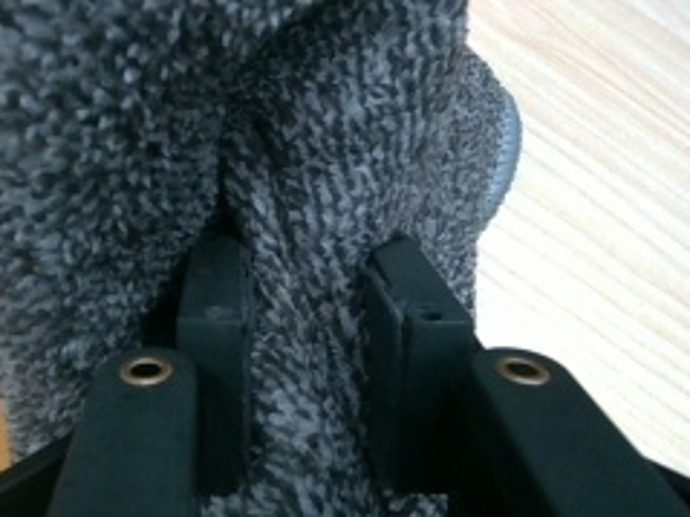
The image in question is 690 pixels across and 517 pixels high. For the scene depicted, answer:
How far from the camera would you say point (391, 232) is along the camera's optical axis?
3.82 inches

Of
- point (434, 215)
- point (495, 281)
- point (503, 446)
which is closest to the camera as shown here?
point (503, 446)

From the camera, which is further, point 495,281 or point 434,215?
point 495,281

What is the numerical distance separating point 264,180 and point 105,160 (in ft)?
0.084

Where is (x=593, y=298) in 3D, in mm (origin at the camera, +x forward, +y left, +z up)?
(249, -89, -14)

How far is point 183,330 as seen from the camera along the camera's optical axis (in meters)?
0.072

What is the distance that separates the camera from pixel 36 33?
58mm

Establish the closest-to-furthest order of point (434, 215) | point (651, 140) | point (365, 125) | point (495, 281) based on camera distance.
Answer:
point (365, 125)
point (434, 215)
point (495, 281)
point (651, 140)

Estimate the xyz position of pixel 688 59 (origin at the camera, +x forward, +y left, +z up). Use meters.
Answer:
(0.322, -0.160, 0.095)

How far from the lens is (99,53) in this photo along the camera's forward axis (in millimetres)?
63

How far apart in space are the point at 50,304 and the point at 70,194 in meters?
0.016

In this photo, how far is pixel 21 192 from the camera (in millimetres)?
66

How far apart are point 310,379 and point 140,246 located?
0.029m

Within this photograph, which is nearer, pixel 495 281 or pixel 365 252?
pixel 365 252

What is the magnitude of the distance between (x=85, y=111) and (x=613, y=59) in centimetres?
29.0

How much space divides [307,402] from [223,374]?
15mm

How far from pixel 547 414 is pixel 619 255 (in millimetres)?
212

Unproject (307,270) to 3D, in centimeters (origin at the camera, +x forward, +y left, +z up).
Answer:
(8.9, 0.6, -0.2)

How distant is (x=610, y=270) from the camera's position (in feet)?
0.843

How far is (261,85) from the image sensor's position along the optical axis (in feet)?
0.279

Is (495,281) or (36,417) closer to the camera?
(36,417)

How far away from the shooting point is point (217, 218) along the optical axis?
3.66 inches

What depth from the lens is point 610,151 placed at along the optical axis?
0.920 feet
